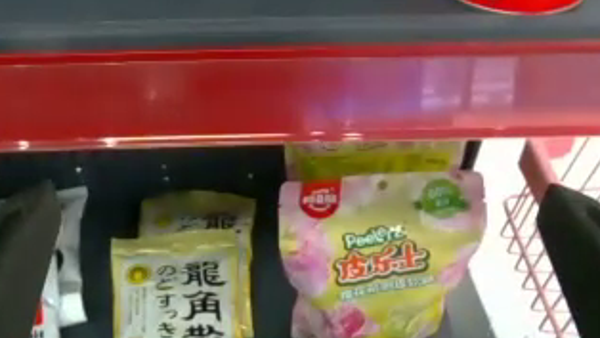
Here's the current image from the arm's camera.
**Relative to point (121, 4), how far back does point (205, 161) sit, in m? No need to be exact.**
0.45 m.

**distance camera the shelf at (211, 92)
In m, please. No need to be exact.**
0.26 m.

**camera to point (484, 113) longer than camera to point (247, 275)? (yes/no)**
No.

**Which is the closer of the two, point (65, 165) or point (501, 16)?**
Point (501, 16).

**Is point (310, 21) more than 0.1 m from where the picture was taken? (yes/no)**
Yes.

